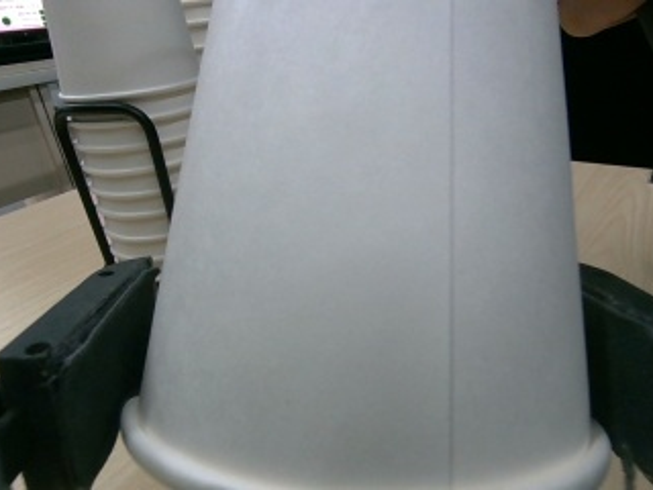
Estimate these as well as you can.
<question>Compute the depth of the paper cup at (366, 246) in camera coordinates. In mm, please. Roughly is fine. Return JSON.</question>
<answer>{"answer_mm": 59}</answer>
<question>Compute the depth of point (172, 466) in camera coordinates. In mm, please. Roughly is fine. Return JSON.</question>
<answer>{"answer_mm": 63}</answer>
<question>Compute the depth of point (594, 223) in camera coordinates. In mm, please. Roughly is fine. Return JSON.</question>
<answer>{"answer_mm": 334}</answer>
